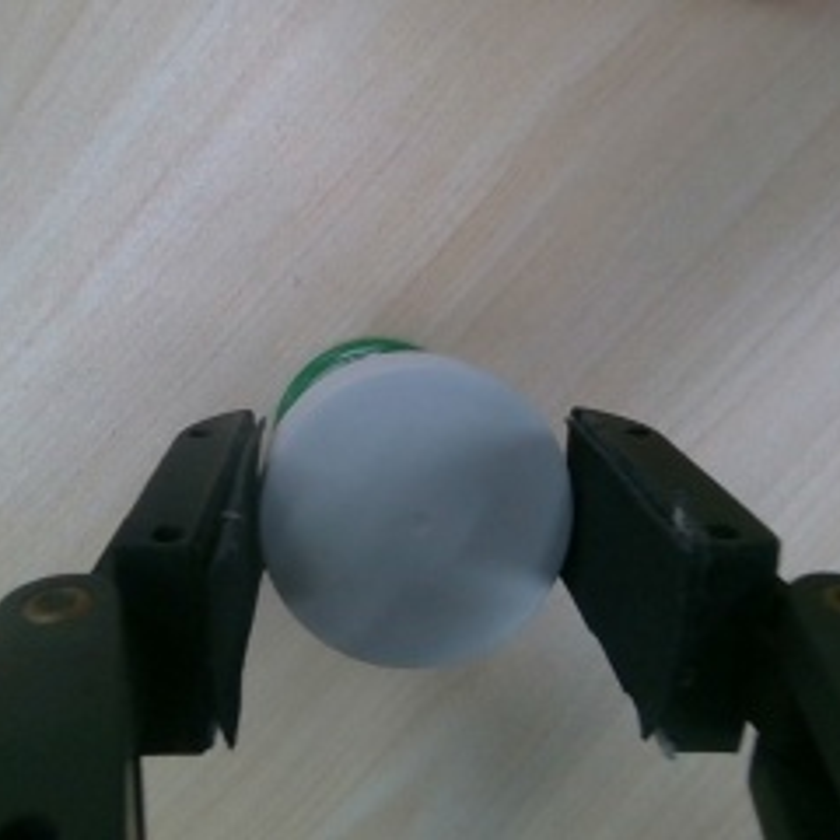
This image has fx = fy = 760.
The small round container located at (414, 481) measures 1.5 inches across.
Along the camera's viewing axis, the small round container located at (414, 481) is 3.5 inches out.
